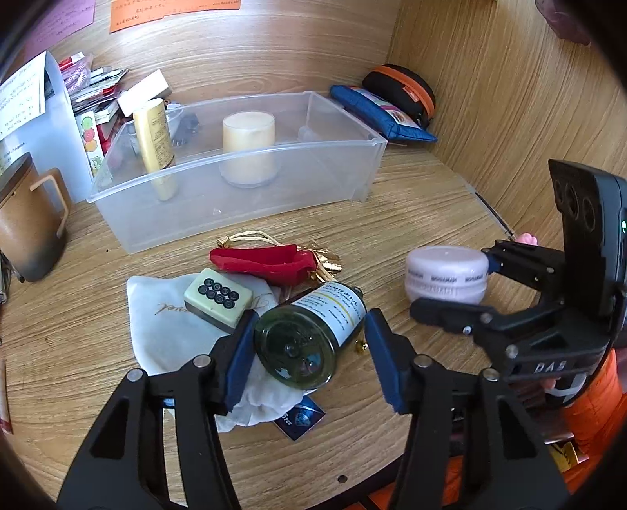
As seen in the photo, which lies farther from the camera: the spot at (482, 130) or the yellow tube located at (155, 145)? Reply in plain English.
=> Comparing the yellow tube located at (155, 145) and the spot at (482, 130), the more distant object is the spot at (482, 130).
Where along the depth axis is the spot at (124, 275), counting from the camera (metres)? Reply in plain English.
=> The spot at (124, 275) is at a depth of 0.160 meters.
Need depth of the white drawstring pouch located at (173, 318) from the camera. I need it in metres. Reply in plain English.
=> The white drawstring pouch located at (173, 318) has a depth from the camera of 0.115 meters.
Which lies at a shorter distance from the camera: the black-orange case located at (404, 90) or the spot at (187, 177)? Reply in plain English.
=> In the comparison between the black-orange case located at (404, 90) and the spot at (187, 177), the closer to the camera is the spot at (187, 177).
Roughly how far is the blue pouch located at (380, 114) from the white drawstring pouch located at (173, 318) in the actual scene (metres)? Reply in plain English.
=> The 3D distance between the blue pouch located at (380, 114) and the white drawstring pouch located at (173, 318) comes to 0.377 meters.
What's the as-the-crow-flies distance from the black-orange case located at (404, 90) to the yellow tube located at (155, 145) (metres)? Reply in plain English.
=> The black-orange case located at (404, 90) and the yellow tube located at (155, 145) sit about 0.377 meters from each other.
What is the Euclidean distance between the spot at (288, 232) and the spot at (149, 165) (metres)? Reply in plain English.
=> Going straight from the spot at (288, 232) to the spot at (149, 165) covers 0.149 meters.
